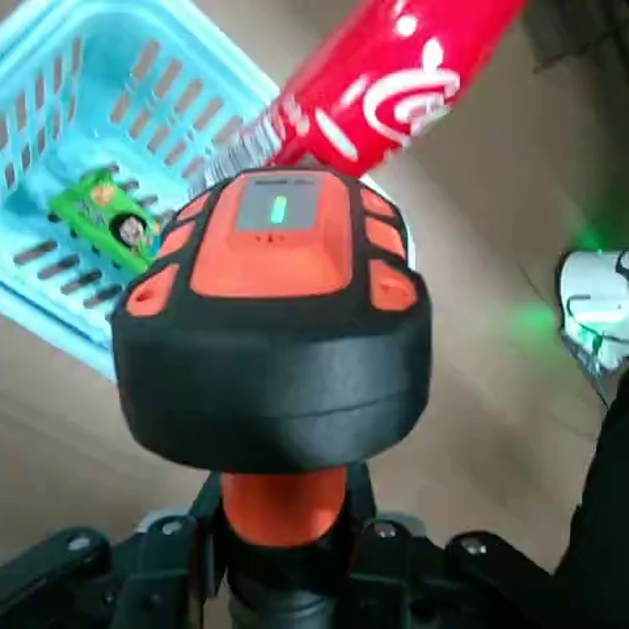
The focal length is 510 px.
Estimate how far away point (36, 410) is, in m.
0.429
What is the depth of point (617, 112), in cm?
101.3
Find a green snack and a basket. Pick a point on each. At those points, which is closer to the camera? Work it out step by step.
Green snack: pixel (98, 210), depth ≈ 44.1 cm
Basket: pixel (80, 85), depth ≈ 39.7 cm
Comparison: 39.7 < 44.1
Closer to the camera: basket
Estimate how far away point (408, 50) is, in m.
0.161
